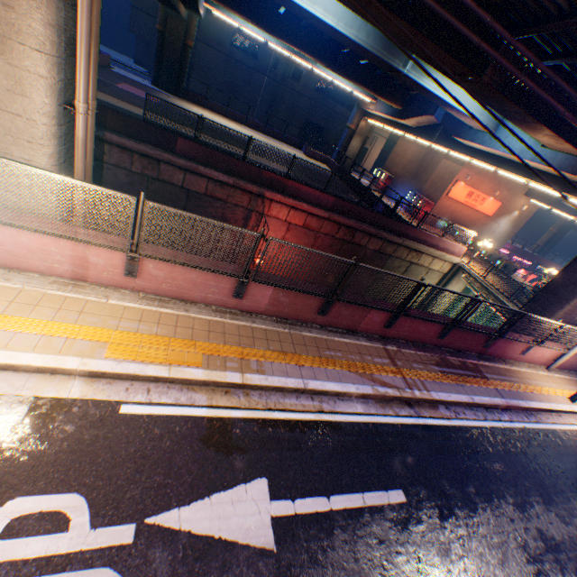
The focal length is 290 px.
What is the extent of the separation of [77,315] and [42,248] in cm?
143

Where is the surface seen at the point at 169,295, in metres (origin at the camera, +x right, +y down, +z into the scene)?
(-2.74, 0.15, 6.61)

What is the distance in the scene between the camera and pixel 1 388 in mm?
4164

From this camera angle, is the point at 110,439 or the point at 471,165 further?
the point at 471,165

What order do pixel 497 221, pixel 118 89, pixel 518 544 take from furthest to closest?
pixel 497 221 > pixel 118 89 > pixel 518 544

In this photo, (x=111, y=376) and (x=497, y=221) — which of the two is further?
(x=497, y=221)

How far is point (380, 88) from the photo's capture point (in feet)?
80.6

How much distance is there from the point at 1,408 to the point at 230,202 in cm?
1387

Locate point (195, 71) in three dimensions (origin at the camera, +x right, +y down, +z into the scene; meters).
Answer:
(-12.26, -28.49, 37.91)

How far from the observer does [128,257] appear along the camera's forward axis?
19.0 ft

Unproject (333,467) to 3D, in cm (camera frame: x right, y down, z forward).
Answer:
(81, 326, 525)

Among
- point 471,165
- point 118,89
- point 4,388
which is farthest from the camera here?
point 471,165

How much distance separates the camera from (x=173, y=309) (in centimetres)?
644

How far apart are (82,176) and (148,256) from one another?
2788 millimetres

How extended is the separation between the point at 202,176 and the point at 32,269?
431 inches

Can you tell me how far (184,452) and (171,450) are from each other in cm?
19

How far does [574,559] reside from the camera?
5.77 m

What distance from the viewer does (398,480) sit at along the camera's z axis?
5.59 metres

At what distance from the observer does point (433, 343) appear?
9.88 m

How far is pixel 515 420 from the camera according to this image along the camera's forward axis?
879 cm

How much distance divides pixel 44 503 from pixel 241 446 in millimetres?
2558

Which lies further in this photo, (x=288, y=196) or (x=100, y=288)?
(x=288, y=196)

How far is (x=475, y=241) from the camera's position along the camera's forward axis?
2677 cm
